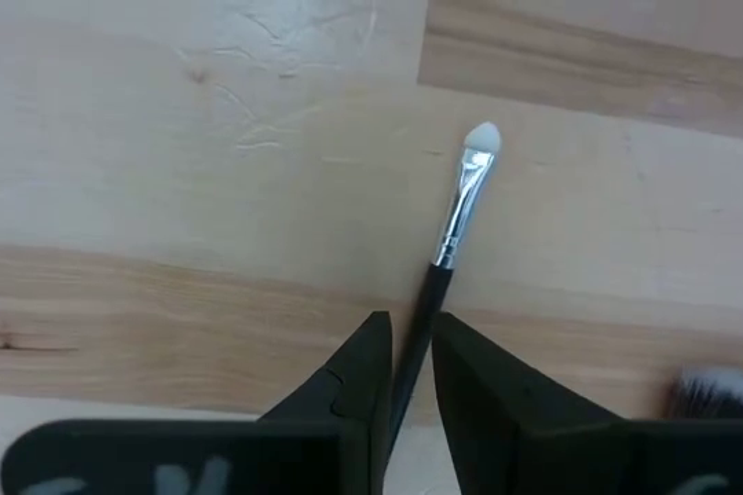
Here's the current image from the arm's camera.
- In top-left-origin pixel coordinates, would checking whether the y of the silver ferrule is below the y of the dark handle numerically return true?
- Yes
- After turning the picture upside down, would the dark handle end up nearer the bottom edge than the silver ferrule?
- No
